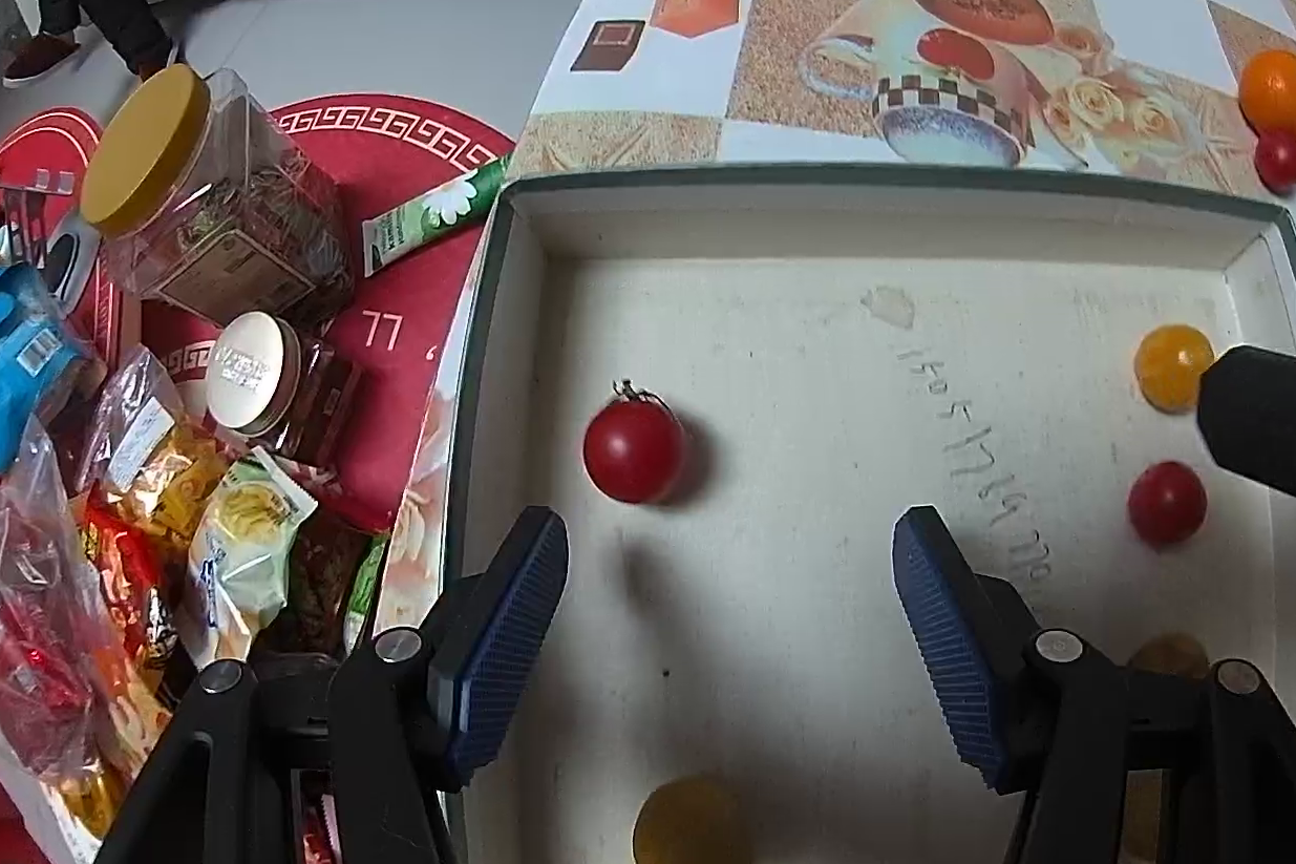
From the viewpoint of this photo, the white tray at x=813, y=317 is 15.5 centimeters away.
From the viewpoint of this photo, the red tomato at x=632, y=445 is 12.7 centimeters away.
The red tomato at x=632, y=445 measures 2.1 centimeters across.
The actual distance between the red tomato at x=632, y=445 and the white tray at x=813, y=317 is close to 5.5 centimeters.
